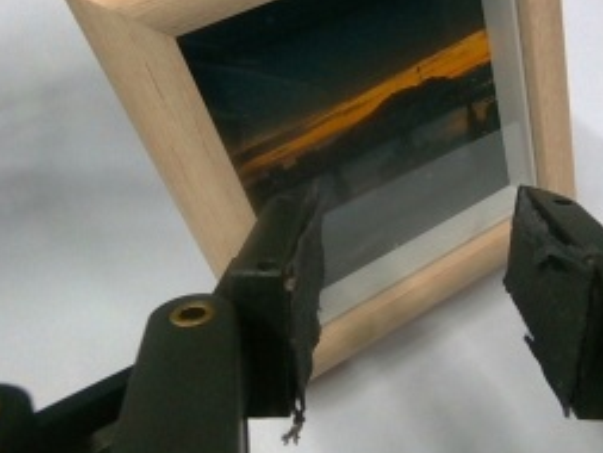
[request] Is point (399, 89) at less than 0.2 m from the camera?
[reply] yes
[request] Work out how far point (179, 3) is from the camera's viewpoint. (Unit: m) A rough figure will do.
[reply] I'd say 0.11 m.
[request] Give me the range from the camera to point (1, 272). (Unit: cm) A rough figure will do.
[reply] Close to 22 cm.
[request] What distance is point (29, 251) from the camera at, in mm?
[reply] The camera is 221 mm from point (29, 251).
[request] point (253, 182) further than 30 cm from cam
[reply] no
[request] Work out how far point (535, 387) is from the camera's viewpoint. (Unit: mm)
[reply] Its depth is about 155 mm.
